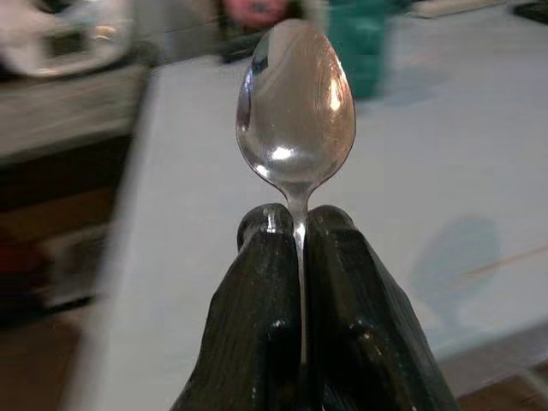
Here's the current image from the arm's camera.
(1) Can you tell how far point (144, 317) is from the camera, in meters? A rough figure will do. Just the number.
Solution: 0.18
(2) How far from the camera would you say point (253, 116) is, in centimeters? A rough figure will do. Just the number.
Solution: 12
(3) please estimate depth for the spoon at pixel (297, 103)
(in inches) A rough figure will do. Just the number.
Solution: 5
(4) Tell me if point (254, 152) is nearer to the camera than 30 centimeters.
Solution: yes
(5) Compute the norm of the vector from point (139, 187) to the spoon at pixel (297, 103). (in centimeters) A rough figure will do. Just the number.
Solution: 23
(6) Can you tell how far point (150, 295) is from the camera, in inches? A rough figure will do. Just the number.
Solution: 8
